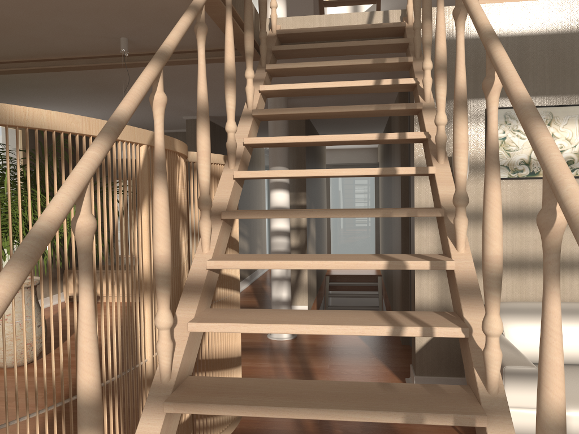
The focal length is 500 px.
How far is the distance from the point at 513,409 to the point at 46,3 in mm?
3192

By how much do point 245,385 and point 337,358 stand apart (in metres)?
3.00

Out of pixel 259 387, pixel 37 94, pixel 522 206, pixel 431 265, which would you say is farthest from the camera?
pixel 37 94

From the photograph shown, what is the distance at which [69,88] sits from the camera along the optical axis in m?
4.43

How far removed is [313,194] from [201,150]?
503 centimetres

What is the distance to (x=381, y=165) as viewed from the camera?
8585mm

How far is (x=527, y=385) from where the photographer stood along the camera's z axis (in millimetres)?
2400

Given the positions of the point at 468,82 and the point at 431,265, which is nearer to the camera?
the point at 431,265

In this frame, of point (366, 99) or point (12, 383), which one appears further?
point (366, 99)

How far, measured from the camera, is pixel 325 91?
2858 millimetres

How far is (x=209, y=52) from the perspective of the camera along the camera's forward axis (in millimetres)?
3621

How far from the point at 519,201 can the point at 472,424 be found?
8.21 ft

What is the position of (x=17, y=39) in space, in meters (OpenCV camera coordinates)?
(-1.79, -1.17, 3.30)

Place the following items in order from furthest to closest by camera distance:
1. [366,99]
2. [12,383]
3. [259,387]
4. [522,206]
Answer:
1. [366,99]
2. [12,383]
3. [522,206]
4. [259,387]

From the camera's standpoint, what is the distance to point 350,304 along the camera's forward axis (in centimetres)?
1100

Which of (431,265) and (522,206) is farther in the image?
(522,206)

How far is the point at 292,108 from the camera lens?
8.42 ft

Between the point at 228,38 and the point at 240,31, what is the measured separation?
80cm

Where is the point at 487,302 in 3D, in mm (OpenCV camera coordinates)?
(530, 228, 1344)

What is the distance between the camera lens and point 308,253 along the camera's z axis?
6.08m

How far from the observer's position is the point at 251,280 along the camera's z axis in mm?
8432

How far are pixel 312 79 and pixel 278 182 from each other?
1.11 metres

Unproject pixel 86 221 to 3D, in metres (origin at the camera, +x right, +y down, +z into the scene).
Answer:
(-0.42, 0.01, 1.04)
